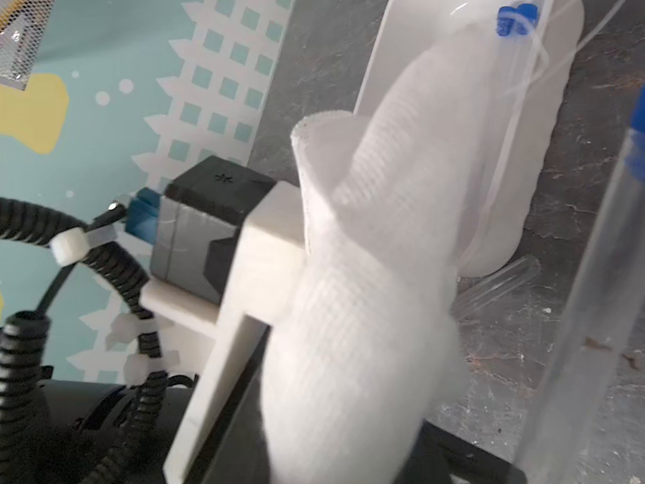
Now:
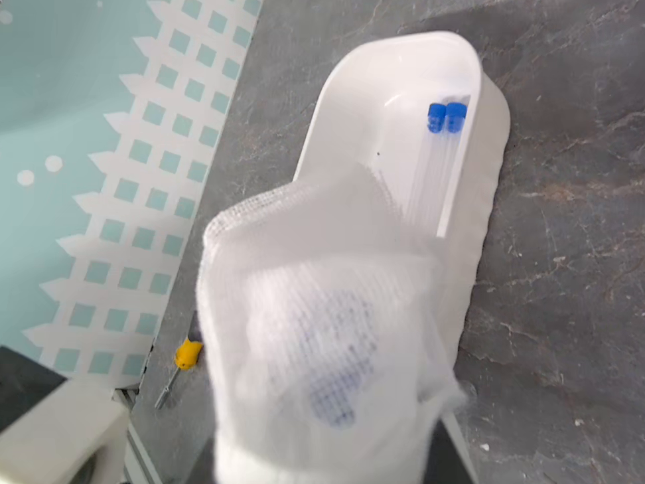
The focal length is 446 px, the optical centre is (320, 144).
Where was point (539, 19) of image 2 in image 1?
out of view
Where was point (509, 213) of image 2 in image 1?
[579, 105]
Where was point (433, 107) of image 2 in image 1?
[503, 11]
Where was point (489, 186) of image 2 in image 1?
[560, 82]
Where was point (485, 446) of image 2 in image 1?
[547, 309]
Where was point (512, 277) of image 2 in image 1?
[579, 163]
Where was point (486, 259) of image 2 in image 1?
[553, 149]
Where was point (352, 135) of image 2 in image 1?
[417, 44]
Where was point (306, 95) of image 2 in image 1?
[366, 14]
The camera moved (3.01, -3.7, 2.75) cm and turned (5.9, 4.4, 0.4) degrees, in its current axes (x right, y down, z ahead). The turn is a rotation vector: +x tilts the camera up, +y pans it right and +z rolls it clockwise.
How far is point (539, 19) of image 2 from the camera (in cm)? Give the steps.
Match in image 1: out of view, so can't triangulate
Depth ≈ 33.5 cm
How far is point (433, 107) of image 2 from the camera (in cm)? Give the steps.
Match in image 1: (503, 11)
Lens distortion: small, but non-square pixels can throw off triangulation
Depth ≈ 36.5 cm
